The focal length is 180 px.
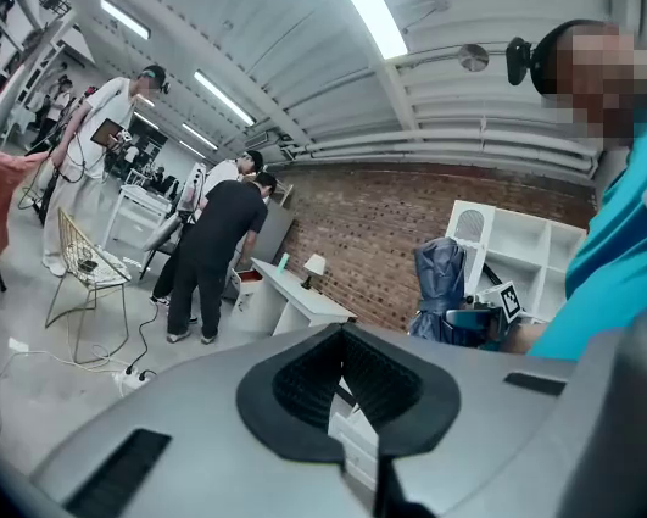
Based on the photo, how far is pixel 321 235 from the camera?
7.688ft

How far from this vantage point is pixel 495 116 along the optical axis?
976mm

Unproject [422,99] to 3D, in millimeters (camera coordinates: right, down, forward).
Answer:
(958, -1568, 1266)

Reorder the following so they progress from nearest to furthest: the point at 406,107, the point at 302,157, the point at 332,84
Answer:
the point at 406,107 → the point at 332,84 → the point at 302,157

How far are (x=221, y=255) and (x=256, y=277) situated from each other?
2.595 ft

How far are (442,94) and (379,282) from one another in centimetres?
192.6

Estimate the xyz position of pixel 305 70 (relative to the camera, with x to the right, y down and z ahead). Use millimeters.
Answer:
(-266, -2154, 1489)

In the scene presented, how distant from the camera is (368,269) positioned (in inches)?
71.11

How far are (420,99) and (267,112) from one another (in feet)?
7.246

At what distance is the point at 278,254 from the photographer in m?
2.758

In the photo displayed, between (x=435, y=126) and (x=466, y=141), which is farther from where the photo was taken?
(x=435, y=126)

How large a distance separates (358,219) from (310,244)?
731 mm

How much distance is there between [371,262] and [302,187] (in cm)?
188.8

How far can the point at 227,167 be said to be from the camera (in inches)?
53.11

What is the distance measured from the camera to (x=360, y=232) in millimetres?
1999

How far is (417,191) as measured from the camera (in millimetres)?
1695

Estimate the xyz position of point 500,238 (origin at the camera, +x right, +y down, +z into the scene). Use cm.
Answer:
(133.0, -12.2, 103.5)

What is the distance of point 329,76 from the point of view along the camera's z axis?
147.1cm

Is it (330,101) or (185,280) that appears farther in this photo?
(330,101)

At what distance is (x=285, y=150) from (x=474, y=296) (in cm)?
352.2

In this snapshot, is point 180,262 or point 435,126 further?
point 435,126

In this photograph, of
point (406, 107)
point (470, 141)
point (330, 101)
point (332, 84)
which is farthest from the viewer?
point (330, 101)

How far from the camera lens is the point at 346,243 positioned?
206.6 cm
